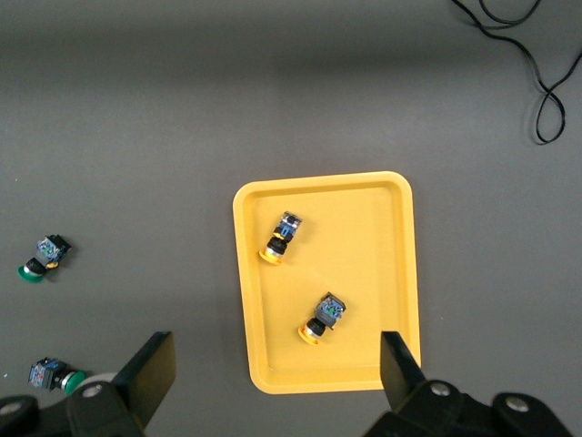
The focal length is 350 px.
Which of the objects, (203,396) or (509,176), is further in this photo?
(203,396)

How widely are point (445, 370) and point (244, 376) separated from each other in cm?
33.0

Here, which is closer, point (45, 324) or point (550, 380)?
point (550, 380)

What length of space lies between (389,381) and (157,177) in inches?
20.53

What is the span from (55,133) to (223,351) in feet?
1.495

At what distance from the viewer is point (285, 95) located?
1.784 feet

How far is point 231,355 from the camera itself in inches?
23.16

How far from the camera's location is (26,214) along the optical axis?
58.9 cm

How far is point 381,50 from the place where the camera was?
20.84 inches

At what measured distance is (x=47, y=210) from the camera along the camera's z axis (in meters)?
0.586

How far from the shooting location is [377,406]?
580 millimetres

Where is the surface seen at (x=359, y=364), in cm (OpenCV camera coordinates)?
(10.8, 23.6, 57.2)

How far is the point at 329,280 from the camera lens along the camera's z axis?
0.562 metres

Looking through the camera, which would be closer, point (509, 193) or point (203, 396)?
point (509, 193)

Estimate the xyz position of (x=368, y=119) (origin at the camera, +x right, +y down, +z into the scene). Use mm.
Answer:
(116, -154, 539)

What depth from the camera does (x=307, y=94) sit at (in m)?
0.542

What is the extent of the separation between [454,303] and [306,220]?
0.881ft

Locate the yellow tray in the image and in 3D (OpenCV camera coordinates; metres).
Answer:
(364, 237), at (0.111, 0.027, 0.553)
